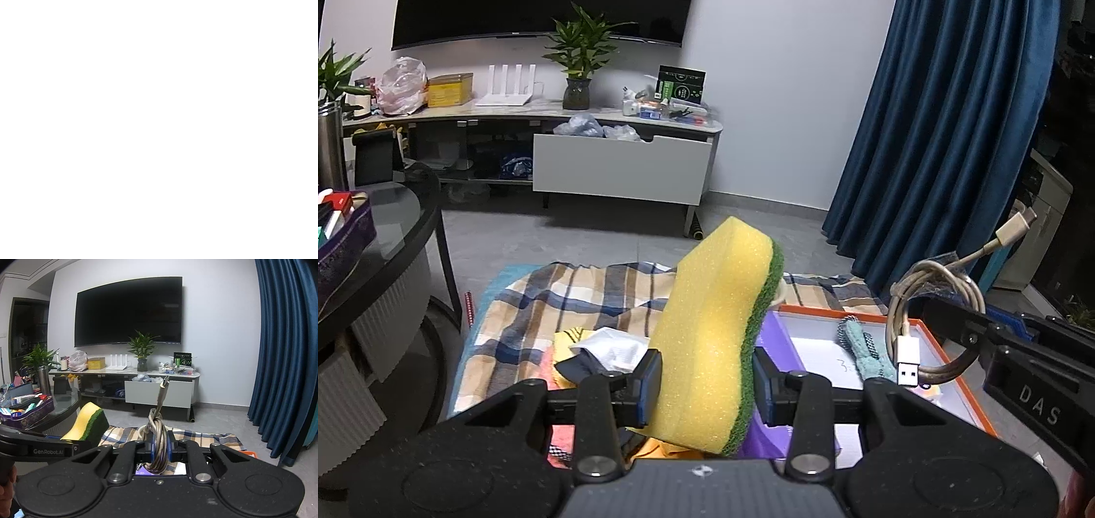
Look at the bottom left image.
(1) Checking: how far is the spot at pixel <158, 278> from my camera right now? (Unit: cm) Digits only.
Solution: 124
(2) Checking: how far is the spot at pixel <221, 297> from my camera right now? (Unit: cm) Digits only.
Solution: 124
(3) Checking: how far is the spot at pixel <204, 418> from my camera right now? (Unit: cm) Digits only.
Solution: 146
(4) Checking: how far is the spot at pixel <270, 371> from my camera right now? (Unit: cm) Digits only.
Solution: 108
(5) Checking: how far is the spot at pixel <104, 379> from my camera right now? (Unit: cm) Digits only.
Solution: 153
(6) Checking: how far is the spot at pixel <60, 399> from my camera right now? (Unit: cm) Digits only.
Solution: 67
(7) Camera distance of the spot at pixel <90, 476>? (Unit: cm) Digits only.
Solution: 5
